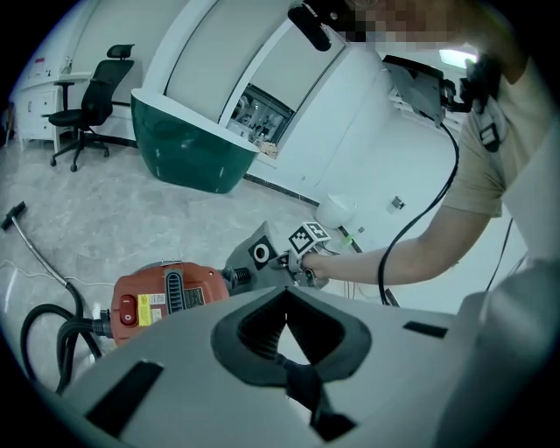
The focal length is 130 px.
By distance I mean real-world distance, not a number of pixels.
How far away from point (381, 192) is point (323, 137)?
127.5cm

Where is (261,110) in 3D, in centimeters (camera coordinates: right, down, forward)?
(-28.2, -146.9, 140.9)

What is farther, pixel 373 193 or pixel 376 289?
pixel 373 193

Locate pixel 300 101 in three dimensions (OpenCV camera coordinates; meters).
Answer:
(0.239, -1.660, 1.411)

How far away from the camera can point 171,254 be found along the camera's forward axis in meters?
0.602

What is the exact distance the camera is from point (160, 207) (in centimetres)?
73.8

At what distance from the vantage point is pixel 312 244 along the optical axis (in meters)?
0.293

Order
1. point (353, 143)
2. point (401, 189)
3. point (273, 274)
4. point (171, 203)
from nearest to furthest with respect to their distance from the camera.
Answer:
1. point (273, 274)
2. point (171, 203)
3. point (401, 189)
4. point (353, 143)

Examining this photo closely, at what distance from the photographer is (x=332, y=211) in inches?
75.79

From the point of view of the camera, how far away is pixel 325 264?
0.295 meters

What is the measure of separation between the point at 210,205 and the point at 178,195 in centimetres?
27.7

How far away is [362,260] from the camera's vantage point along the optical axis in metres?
0.254

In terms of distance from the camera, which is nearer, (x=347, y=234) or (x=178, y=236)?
(x=178, y=236)

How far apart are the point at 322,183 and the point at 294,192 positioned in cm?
55.6

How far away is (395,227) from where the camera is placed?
1.651 metres

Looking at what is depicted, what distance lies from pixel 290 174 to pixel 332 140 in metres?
0.858

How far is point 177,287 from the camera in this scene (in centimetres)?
18.6

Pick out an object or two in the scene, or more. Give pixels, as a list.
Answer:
- office chair (87,95)
- vacuum cleaner (166,298)
